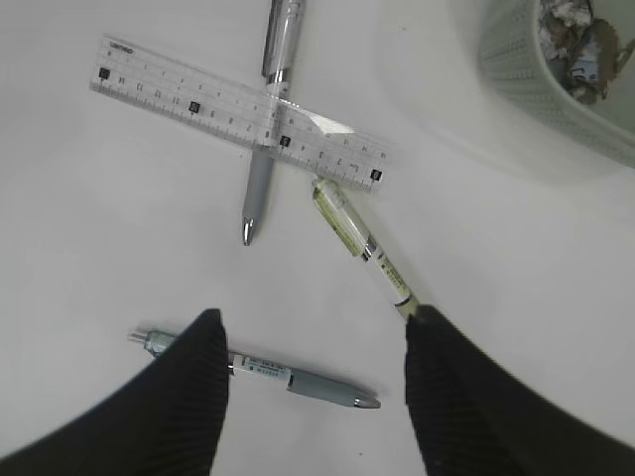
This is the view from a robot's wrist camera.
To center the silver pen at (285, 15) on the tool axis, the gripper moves 1 centimetre to the left and 7 centimetres up.
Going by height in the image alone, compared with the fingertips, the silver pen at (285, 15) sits higher.
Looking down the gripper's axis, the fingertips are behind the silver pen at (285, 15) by 16 centimetres.
